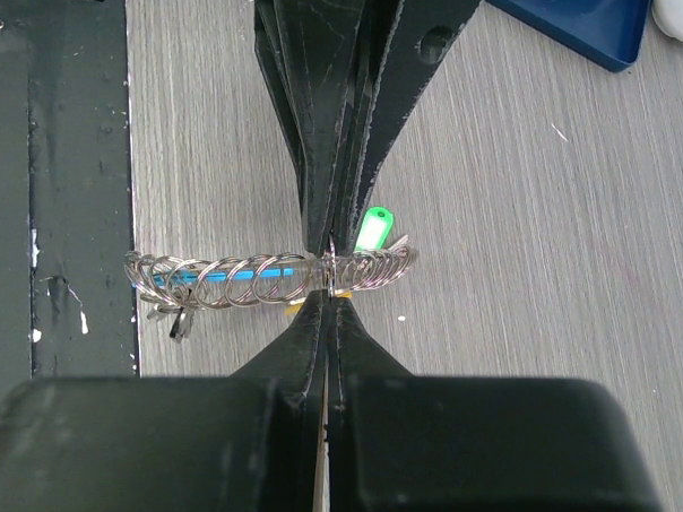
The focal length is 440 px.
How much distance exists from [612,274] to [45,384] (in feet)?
1.52

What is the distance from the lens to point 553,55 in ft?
1.39

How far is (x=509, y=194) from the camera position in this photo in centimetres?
38.7

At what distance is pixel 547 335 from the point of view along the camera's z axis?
1.242 feet

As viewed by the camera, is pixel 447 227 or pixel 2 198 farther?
pixel 447 227

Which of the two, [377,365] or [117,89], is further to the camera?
[117,89]

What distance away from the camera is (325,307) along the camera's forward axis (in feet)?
0.42

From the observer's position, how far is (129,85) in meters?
0.31

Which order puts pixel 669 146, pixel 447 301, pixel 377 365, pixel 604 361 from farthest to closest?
pixel 669 146 > pixel 604 361 > pixel 447 301 > pixel 377 365

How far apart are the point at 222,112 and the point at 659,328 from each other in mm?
433

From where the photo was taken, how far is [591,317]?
1.293 ft

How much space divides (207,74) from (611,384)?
1.392 ft

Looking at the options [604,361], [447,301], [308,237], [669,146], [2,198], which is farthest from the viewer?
[669,146]

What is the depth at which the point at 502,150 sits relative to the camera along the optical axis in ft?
1.29

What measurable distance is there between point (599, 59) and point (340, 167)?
1.415 ft

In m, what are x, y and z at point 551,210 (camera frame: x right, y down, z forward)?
(0.188, -0.041, 0.398)

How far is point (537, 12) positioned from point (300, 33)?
427 mm

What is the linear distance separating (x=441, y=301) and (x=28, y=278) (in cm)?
29.0

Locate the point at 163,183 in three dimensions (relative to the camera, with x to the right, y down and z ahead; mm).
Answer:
(-125, -51, 307)

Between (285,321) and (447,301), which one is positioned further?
(447,301)

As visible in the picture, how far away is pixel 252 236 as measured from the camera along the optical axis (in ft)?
1.05

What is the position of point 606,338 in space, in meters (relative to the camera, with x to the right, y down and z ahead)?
(0.237, 0.074, 0.396)

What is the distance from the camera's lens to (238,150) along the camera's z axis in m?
0.33
